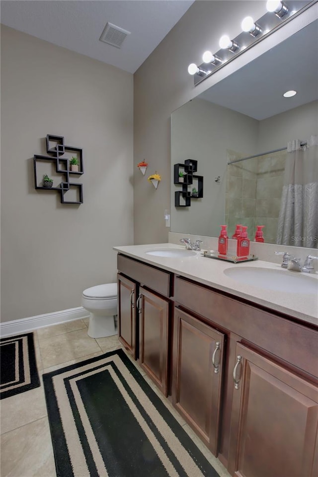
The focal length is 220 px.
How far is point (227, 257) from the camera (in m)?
1.316
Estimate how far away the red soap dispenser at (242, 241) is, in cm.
131.1
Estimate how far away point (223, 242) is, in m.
1.438
